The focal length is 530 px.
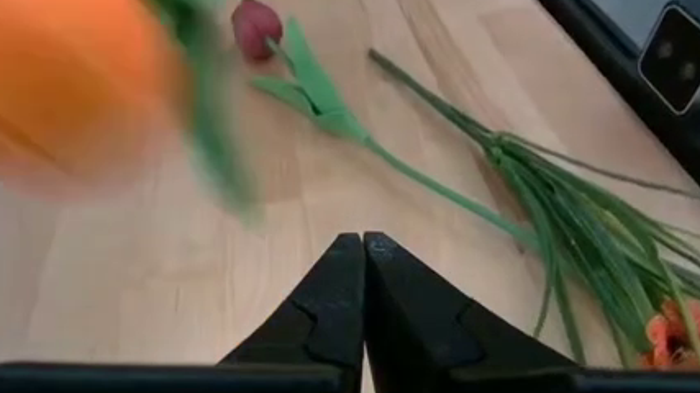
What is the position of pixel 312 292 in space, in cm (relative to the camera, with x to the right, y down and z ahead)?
(-0.6, 1.4, 7.8)

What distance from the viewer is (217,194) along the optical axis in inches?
11.54

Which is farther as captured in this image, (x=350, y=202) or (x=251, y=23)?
(x=251, y=23)

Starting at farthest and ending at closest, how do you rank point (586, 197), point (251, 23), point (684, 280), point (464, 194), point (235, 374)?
point (251, 23) → point (464, 194) → point (586, 197) → point (684, 280) → point (235, 374)

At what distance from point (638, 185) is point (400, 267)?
23.2cm

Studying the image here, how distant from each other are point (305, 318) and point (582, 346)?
18.3 centimetres

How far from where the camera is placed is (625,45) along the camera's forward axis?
341 mm

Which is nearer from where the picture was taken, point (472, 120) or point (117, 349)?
point (117, 349)

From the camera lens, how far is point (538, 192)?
0.26 meters

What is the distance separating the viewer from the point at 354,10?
40.3cm

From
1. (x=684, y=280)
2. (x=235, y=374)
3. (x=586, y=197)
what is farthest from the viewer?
(x=586, y=197)

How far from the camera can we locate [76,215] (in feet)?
0.95

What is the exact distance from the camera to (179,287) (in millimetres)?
256

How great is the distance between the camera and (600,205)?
0.24m

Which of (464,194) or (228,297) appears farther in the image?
(464,194)

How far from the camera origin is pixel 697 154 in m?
0.28

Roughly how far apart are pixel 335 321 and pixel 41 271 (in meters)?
0.26

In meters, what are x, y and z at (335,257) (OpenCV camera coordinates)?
(-0.003, 0.010, 0.092)

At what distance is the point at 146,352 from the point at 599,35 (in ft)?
1.07

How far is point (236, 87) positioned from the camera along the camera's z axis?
35.5cm

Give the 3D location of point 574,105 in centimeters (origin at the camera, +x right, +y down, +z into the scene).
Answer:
(12.8, -5.3, 31.7)

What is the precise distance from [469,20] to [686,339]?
10.12 inches

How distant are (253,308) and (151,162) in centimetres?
12.5
